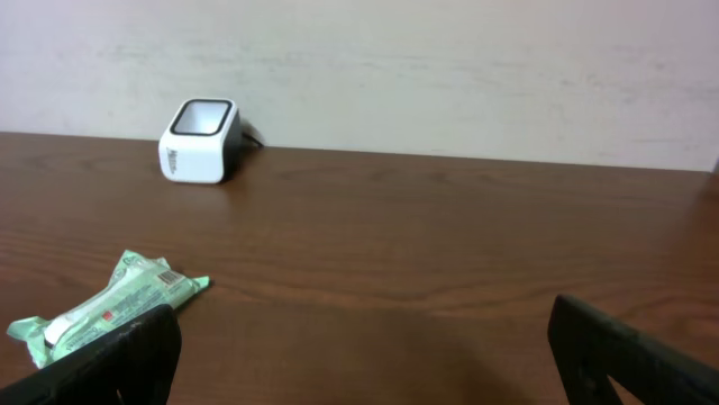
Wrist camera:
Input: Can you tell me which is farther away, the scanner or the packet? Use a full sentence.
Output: Of the pair the scanner and the packet, the one farther out is the scanner.
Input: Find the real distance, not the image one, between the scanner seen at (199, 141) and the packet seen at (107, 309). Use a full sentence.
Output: Between the scanner and the packet, the distance is 260 millimeters.
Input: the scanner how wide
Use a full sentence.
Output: Width-wise, the scanner comes in at 112 millimeters.
